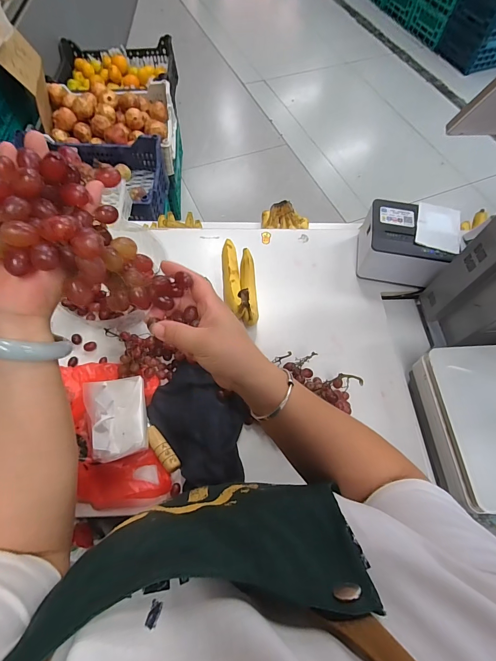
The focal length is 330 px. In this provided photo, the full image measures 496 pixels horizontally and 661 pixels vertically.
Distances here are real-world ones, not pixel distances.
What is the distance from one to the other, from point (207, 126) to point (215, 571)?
8.731 ft

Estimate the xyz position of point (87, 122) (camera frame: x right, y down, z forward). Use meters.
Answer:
(-0.639, -0.830, 1.327)

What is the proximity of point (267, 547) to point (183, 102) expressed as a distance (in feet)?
9.37

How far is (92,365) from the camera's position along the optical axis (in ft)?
1.98

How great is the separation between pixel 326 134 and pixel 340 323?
2137 mm

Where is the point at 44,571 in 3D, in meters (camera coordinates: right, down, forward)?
(-0.143, 0.169, 0.234)

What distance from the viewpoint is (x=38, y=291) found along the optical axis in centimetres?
22.9

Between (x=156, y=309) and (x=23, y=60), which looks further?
(x=23, y=60)

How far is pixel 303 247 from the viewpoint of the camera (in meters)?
0.80

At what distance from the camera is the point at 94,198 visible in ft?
0.84

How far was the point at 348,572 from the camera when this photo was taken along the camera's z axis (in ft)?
0.62

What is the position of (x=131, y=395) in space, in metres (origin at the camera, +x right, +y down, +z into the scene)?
(-0.198, 0.112, 0.569)

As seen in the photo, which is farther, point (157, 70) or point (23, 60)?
point (157, 70)

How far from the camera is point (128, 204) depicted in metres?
1.03

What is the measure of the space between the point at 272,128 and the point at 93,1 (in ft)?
4.21

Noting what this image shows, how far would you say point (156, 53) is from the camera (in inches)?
64.94

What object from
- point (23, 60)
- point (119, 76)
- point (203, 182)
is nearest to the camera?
point (23, 60)

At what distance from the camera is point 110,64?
159.3 cm

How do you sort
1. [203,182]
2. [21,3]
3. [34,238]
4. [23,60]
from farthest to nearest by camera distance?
[203,182], [21,3], [23,60], [34,238]

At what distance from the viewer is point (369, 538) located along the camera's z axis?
208mm

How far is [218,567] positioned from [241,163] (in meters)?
2.26

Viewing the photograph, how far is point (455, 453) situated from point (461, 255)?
35.2 centimetres
